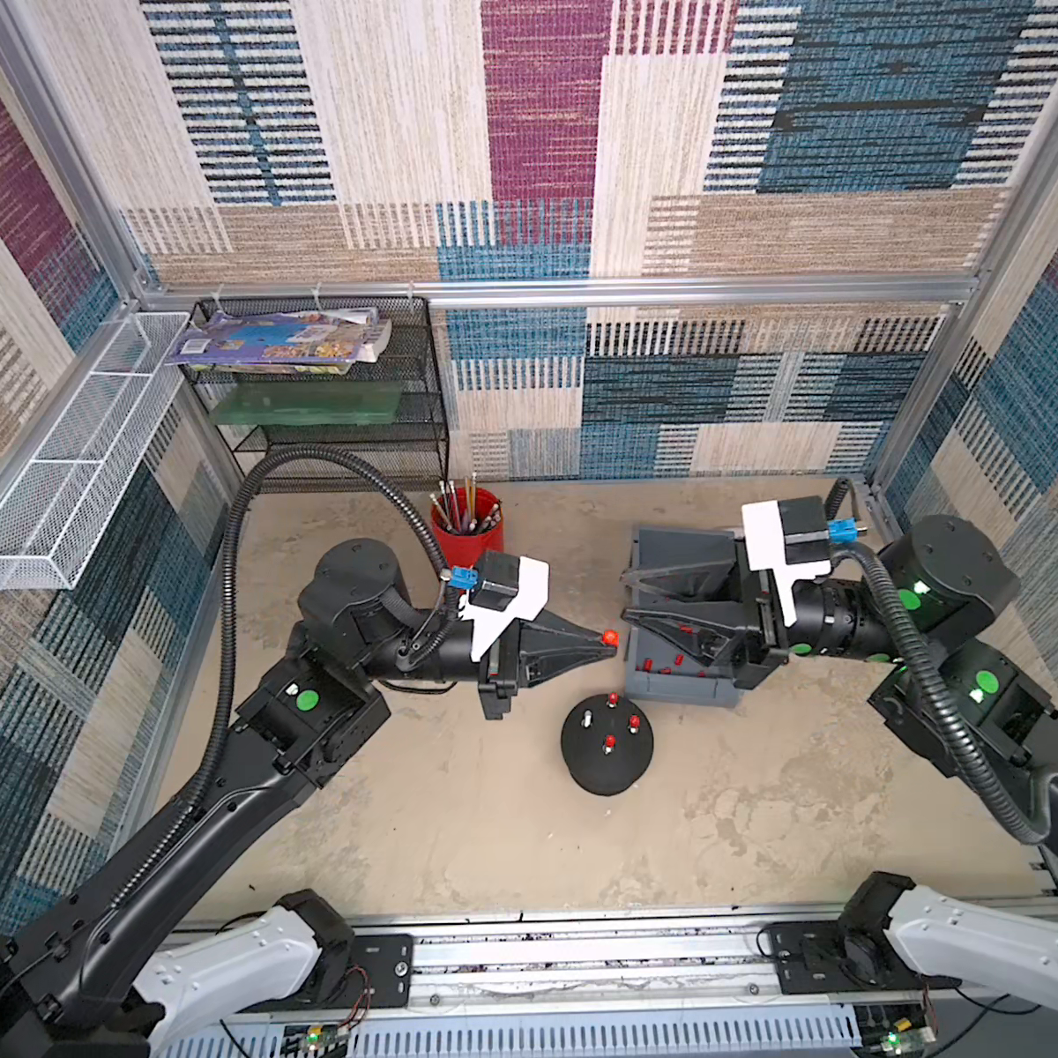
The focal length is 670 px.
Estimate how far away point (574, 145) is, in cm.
81.9
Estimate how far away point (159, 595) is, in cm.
101.2
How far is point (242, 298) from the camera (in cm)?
93.8
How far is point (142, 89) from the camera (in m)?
0.762
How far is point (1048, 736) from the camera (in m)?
0.431
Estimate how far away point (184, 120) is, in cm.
78.5
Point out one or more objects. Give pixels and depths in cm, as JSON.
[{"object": "colourful book on shelf", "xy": [317, 340], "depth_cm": 83.6}, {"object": "white wire mesh basket", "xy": [40, 532], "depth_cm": 71.3}, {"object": "black dome screw fixture", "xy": [608, 740], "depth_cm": 78.4}]
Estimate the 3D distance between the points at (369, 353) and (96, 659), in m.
0.531
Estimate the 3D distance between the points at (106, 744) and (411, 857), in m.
0.431
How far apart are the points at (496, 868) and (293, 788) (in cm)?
45.4
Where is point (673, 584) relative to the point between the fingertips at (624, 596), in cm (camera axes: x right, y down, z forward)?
3.9, -0.7, 2.5
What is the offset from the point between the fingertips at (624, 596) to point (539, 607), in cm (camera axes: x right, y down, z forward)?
-6.1, 0.5, -3.0
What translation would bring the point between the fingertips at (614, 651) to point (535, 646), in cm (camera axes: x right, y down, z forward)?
-6.1, -0.8, -2.9
